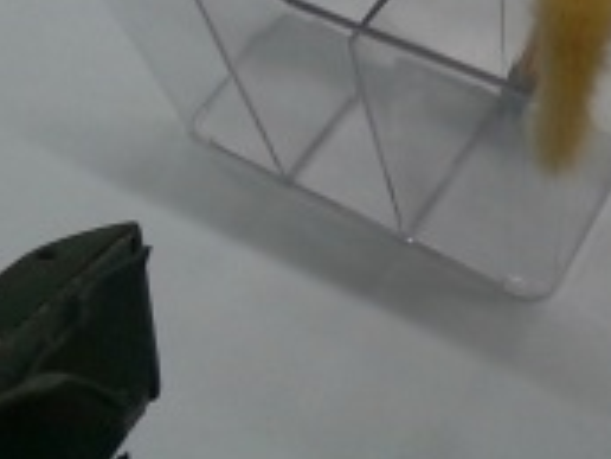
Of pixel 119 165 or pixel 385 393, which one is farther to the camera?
pixel 119 165

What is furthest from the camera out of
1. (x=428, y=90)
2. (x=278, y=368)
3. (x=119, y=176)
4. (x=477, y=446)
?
(x=119, y=176)

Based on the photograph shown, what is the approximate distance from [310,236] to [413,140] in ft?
0.227

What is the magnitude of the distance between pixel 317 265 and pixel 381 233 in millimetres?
20

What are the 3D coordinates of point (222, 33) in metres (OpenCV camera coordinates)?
(-0.017, -0.043, 0.176)

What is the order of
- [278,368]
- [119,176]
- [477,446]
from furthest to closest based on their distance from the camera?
[119,176] > [278,368] > [477,446]

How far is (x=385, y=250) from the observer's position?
0.708ft

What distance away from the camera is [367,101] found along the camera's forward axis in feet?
0.521

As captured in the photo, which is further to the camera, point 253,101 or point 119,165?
point 119,165

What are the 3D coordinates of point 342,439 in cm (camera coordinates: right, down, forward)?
(1.0, 5.2, 19.3)

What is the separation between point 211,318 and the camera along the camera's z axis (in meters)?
0.219

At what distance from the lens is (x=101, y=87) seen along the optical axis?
274mm

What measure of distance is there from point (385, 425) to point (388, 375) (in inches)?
0.50

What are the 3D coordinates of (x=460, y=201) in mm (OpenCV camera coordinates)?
(36, -7, 175)

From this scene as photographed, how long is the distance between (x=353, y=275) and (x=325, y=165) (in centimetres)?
3.2

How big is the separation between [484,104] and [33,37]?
0.209 meters

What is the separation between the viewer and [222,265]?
8.93 inches

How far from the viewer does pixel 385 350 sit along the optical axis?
20.1cm

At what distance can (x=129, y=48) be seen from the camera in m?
0.281

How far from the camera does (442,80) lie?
0.134m

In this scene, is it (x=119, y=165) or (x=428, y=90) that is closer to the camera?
(x=428, y=90)

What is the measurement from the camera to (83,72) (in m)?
0.280
